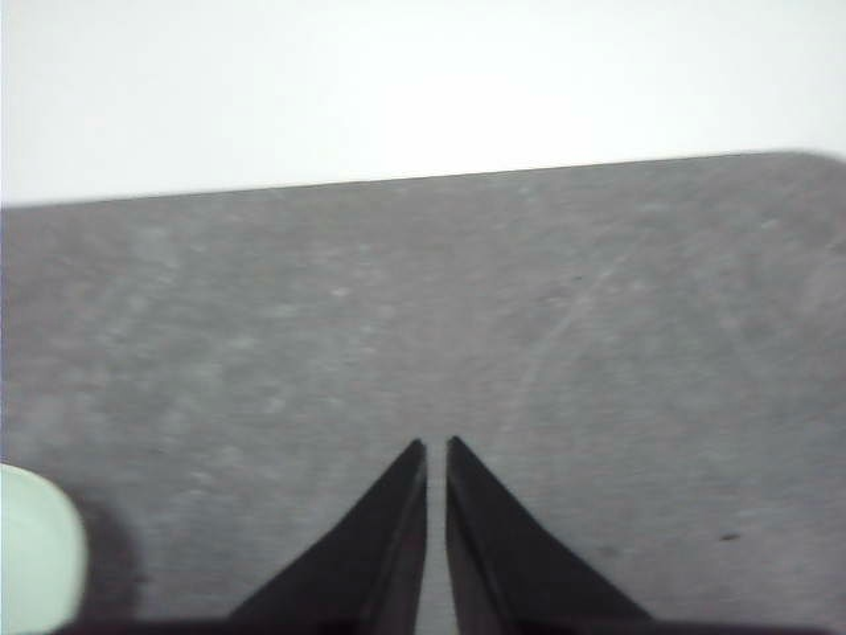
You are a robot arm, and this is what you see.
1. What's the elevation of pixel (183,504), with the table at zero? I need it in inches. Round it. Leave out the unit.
0
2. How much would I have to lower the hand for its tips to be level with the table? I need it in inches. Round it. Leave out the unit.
5
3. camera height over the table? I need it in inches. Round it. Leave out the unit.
9
